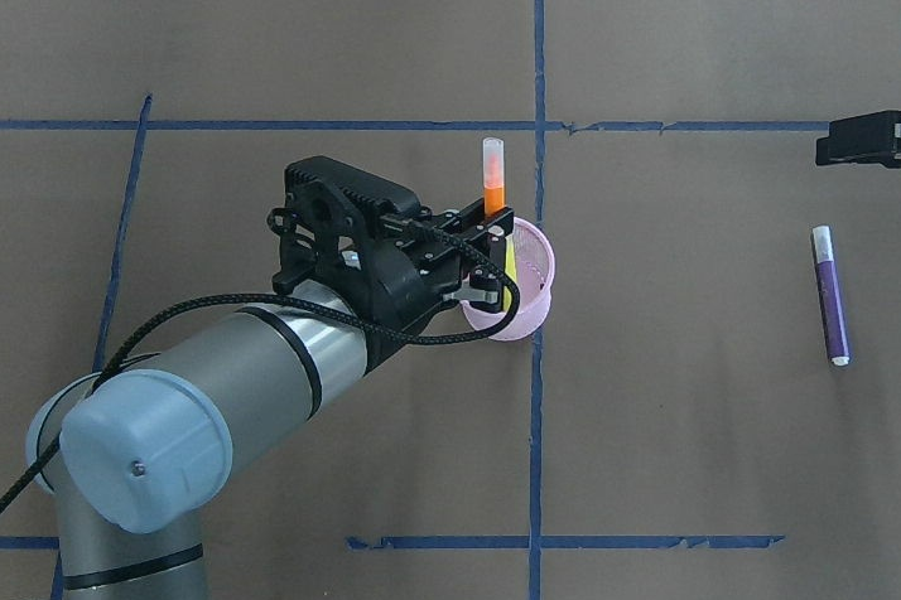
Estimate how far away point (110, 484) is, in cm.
42.7
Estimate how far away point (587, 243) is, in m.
0.85
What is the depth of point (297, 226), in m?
0.51
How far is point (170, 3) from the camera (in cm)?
94.2
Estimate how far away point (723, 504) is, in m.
0.77
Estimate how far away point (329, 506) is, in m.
0.77
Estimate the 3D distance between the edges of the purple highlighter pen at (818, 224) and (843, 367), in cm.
13.8
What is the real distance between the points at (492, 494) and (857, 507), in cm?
31.8
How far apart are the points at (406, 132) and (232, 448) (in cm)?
49.5
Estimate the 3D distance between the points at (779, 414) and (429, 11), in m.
0.54
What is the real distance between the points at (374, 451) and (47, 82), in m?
0.52
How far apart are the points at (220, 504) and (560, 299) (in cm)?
34.8
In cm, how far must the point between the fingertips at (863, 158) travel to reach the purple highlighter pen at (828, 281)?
16.8
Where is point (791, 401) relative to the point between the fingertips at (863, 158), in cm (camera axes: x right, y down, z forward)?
-3.1, 21.3, 9.8
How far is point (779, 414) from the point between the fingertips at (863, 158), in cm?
24.6
